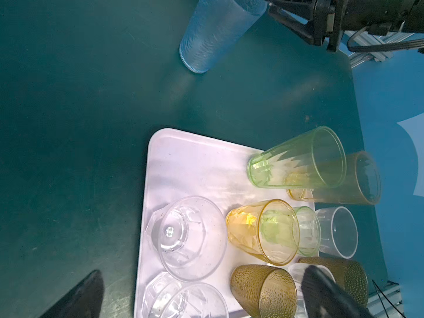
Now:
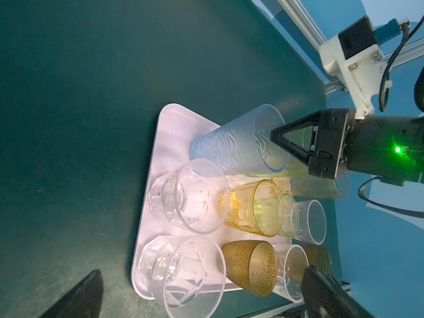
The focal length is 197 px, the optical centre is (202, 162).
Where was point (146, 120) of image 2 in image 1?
[136, 152]
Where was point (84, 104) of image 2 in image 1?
[68, 151]
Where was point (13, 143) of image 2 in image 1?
[1, 208]
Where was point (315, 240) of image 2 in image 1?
[343, 254]
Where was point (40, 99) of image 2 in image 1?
[24, 157]
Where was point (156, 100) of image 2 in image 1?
[146, 127]
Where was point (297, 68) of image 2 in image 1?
[311, 49]
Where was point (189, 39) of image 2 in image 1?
[177, 51]
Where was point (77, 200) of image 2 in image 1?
[71, 251]
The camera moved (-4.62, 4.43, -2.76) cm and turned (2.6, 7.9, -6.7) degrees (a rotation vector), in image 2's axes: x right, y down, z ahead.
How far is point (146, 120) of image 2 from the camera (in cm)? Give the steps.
Match in image 1: (136, 152)
Lens distortion: small
With the camera's turn undone = (136, 152) rotated by (-2.6, -7.9, 6.7) degrees = (106, 151)
Parallax in x = 106 - 146 = -40 px
Pixels from centre = 106 - 202 = -96 px
Depth = (focal length * move right - pixels from centre * move ahead) / parallax = (197 * (-4.62) - (-96) * (-2.76)) / (-40) = (-910.14 - 264.96) / (-40) = -1175.1 / (-40) = 29.4 cm
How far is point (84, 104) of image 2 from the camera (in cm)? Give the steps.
Match in image 1: (68, 151)
Lens distortion: small
With the camera's turn undone = (68, 151) rotated by (-2.6, -7.9, 6.7) degrees = (27, 140)
Parallax in x = 27 - 84 = -57 px
Pixels from centre = 27 - 202 = -175 px
Depth = (focal length * move right - pixels from centre * move ahead) / parallax = (197 * (-4.62) - (-175) * (-2.76)) / (-57) = (-910.14 - 483) / (-57) = -1393.14 / (-57) = 24.4 cm
